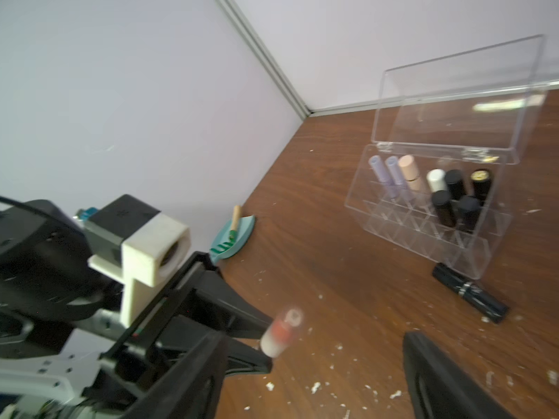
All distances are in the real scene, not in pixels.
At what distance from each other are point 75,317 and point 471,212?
0.39 metres

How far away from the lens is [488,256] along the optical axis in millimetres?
247

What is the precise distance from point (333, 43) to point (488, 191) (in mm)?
459

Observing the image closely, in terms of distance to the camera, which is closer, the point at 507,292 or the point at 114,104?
the point at 507,292

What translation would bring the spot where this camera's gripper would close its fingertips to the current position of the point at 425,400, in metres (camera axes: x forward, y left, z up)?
(-0.019, -0.040, -0.011)

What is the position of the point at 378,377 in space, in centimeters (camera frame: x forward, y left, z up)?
(26.6, -11.8, -18.6)

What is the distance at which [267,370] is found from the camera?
0.18 metres

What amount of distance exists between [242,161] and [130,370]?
2.197ft

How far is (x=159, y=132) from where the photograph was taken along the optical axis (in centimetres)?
66.5

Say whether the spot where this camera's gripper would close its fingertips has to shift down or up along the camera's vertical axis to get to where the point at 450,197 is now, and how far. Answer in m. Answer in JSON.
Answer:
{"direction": "up", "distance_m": 0.063}

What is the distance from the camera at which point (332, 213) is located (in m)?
0.48

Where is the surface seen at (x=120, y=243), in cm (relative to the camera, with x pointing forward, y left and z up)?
(14.5, 9.1, -1.9)

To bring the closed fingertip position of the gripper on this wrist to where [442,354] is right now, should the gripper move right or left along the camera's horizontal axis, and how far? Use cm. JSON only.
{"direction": "right", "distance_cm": 4.4}

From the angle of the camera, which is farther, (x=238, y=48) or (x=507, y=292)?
(x=238, y=48)

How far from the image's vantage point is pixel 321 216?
1.617ft

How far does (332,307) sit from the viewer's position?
0.36m

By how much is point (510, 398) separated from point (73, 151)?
0.83 meters

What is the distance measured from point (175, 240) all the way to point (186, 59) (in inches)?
26.00

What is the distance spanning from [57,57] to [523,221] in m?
0.87

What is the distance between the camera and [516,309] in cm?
21.5

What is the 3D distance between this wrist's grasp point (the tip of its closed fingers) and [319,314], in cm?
29.8

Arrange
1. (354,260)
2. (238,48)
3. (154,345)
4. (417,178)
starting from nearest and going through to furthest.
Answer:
(154,345) < (417,178) < (354,260) < (238,48)

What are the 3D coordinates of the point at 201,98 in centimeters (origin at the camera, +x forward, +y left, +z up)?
(69.7, 21.9, 29.7)

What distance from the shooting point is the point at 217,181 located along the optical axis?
2.519ft

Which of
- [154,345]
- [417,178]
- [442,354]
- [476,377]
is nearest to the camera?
[442,354]

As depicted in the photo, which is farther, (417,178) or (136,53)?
(136,53)

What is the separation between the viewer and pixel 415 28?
0.39m
